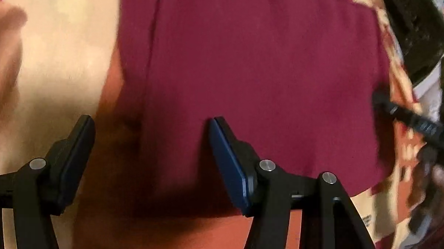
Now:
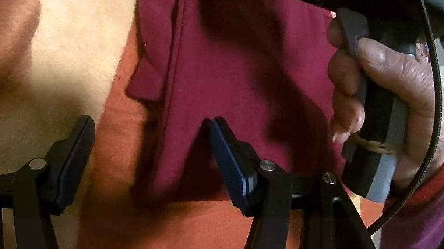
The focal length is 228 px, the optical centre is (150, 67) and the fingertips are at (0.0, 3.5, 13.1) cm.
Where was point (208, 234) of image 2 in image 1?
out of view
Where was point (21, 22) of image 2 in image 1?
[6, 64]
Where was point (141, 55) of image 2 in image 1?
[126, 77]
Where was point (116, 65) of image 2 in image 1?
[100, 91]
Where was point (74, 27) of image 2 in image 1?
[56, 61]
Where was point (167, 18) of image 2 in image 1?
[145, 35]
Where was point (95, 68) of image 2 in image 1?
[80, 97]
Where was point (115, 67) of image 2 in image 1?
[100, 93]
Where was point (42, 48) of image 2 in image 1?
[27, 85]
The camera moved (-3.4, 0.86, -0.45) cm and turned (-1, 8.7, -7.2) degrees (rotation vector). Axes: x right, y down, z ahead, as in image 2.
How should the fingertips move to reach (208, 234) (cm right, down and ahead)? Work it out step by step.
Same point in image 1: out of view, so can't triangulate
Depth by eye: about 11.7 cm
Right of the camera: about 3.8 cm
Down from the camera: about 11.1 cm
Offset = (right, down, depth) - fingertips = (3.8, 11.1, 11.7) - (0.0, 3.5, 13.1) = (3.8, 7.6, -1.4) cm
Would closing now pinch that exact spot? no
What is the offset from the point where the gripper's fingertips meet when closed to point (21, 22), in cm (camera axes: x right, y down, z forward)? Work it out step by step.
Same point in image 1: (6, 64)
Lens distortion: too large to triangulate
Depth by eye: about 11.3 cm
Right of the camera: about -7.4 cm
Down from the camera: about -2.5 cm
Offset = (right, down, depth) - fingertips = (-7.4, -2.5, 11.3) - (0.0, 3.5, 13.1) = (-7.4, -6.0, -1.8) cm
Would closing now pinch that exact spot? no
